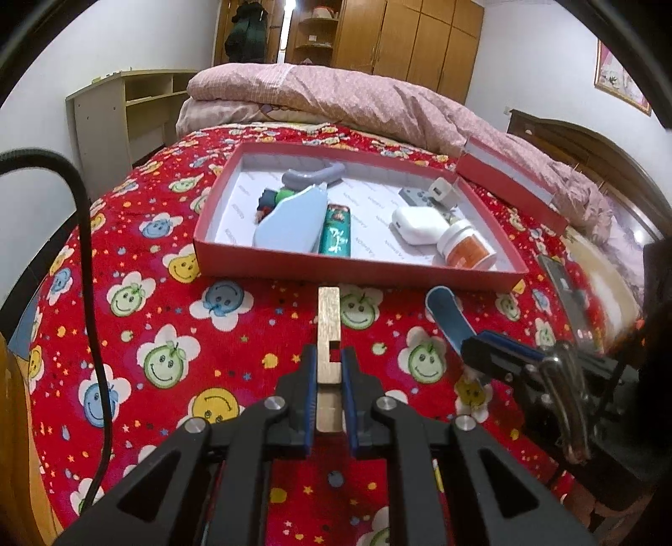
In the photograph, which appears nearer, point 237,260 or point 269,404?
point 269,404

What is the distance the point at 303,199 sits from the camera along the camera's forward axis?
0.183m

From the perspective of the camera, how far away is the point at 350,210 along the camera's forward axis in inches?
8.81

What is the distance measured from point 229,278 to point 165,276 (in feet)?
0.161

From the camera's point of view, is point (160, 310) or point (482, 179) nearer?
point (160, 310)

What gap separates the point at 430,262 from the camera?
0.701 feet

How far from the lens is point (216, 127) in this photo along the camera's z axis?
1.563 feet

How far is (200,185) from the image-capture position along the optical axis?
0.230 m

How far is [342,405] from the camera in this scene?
10.1 centimetres

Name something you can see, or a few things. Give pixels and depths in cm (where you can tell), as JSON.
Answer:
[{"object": "red box tray", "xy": [349, 263], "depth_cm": 15.7}, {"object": "blue case", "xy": [290, 222], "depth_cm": 17.3}, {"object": "folded pink quilt", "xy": [336, 97], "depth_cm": 61.0}, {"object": "black cable", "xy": [90, 294]}, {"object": "red box lid", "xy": [510, 184], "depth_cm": 37.9}, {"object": "notched wooden block", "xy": [327, 319], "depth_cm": 13.0}]

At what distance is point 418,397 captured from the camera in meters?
0.138

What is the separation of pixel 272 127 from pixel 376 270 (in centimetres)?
50.0

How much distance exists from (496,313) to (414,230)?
107 mm

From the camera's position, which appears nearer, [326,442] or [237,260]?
[326,442]

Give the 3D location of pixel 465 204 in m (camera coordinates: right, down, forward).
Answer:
(0.180, -0.107, 0.285)

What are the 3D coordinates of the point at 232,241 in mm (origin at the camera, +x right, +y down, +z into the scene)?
(-71, -35, 188)

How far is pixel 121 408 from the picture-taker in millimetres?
99

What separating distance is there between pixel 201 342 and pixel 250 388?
0.131ft
